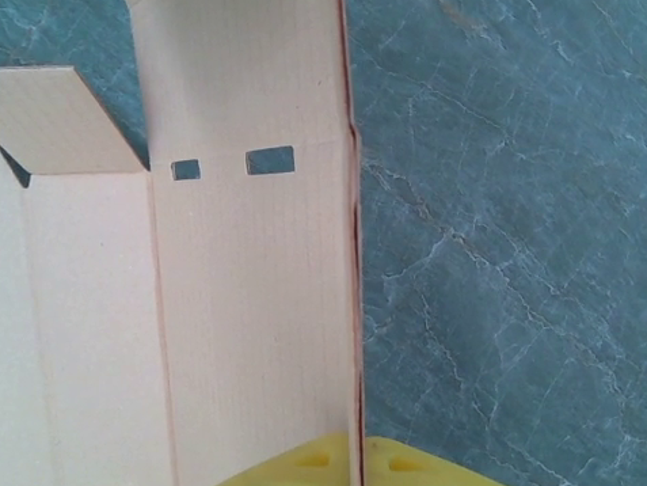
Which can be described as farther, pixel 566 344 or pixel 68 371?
pixel 566 344

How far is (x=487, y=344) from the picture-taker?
259 mm

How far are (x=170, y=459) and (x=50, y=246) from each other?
0.258 ft

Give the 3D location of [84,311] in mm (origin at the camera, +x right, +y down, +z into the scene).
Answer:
(-77, 22, 177)

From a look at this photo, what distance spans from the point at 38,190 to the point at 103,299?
4.0 centimetres

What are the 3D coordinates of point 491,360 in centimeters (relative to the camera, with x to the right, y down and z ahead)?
(8.4, 5.9, 25.8)

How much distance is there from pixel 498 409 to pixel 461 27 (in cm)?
20.1

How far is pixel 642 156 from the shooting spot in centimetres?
29.3

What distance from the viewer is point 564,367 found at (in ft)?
0.867

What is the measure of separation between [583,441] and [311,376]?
0.226 metres

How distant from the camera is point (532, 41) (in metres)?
0.290

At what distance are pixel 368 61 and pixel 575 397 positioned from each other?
0.203m

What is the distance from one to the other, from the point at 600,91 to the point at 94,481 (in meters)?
0.309

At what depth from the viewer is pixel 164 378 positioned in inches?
6.84

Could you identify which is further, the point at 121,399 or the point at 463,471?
the point at 121,399

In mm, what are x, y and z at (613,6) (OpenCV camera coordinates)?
(172, -140, 305)

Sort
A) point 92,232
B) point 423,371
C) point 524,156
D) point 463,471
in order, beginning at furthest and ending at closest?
point 524,156 > point 423,371 > point 92,232 > point 463,471

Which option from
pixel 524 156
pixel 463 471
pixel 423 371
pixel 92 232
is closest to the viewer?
pixel 463 471

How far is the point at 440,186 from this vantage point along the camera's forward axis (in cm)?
26.7

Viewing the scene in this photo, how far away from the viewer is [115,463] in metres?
0.176

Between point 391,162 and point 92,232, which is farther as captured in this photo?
point 391,162

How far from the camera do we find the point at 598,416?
0.264 m

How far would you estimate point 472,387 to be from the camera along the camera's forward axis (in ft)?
0.833
